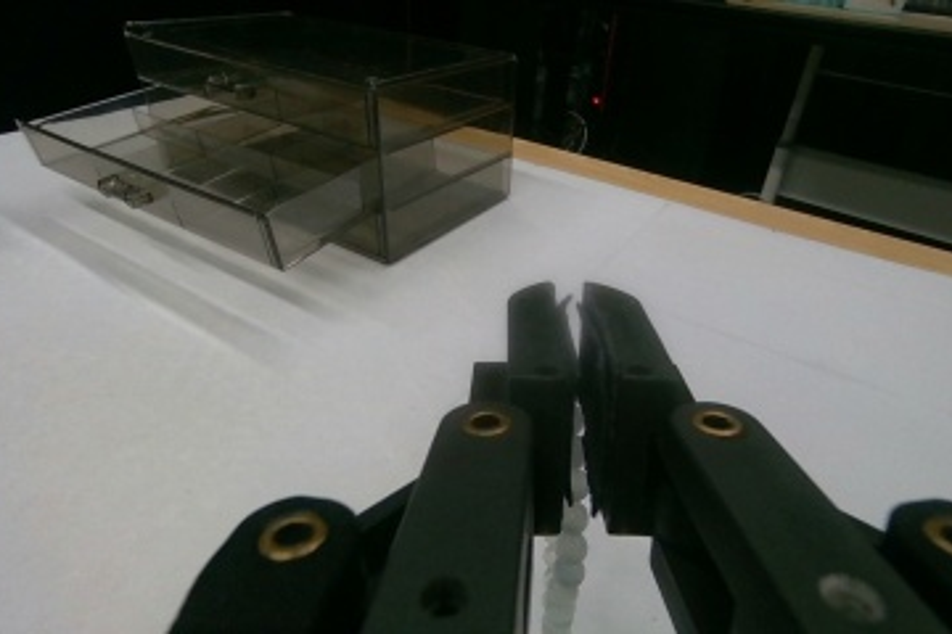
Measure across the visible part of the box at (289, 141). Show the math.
Real size ≈ 29.1 cm
Endpoints: (72, 109), (509, 175)
Size in pixels = √((509 - 72)² + (175 - 109)²) = 442 px
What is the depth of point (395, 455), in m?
0.228
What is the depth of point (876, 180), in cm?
148.2
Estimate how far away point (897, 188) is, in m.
1.465
